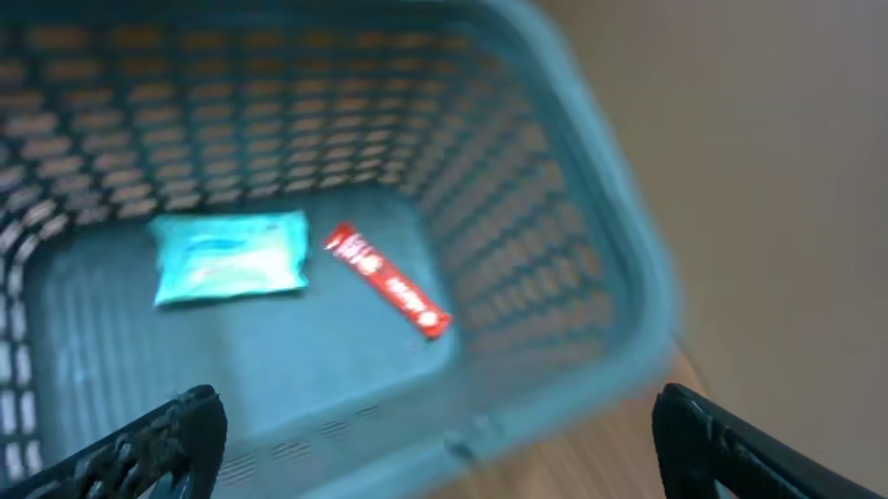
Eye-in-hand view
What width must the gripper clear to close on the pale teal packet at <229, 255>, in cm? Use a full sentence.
The pale teal packet at <229, 255> is roughly 7.6 cm across.
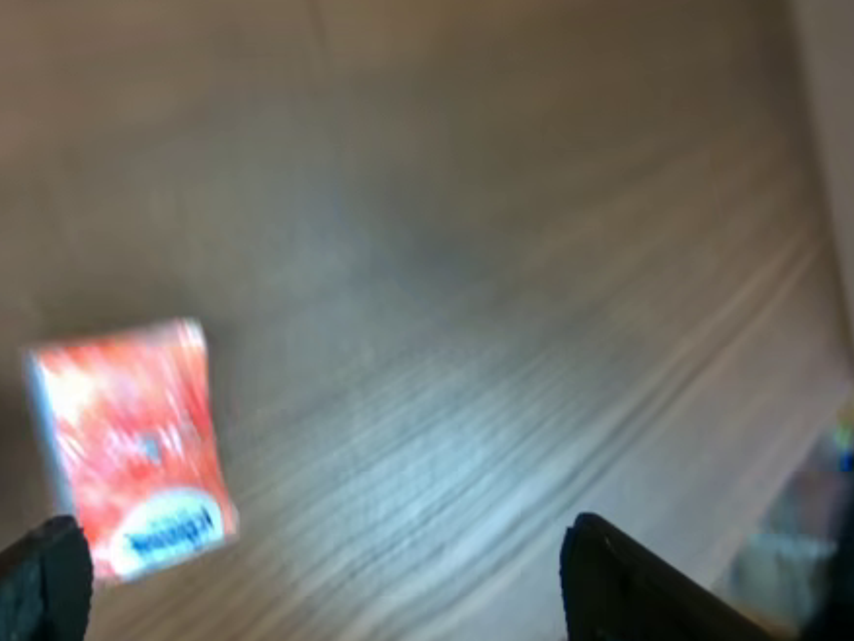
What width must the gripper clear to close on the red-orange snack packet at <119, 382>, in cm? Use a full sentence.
The red-orange snack packet at <119, 382> is roughly 4.9 cm across.
